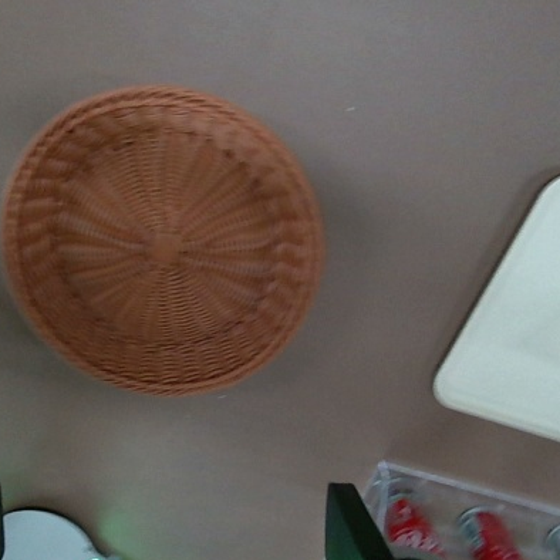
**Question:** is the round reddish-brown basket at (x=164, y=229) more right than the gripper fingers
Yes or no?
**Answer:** no

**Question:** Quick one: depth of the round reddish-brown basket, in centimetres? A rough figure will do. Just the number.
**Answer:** 54

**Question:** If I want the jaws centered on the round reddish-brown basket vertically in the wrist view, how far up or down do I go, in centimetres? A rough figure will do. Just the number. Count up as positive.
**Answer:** 7

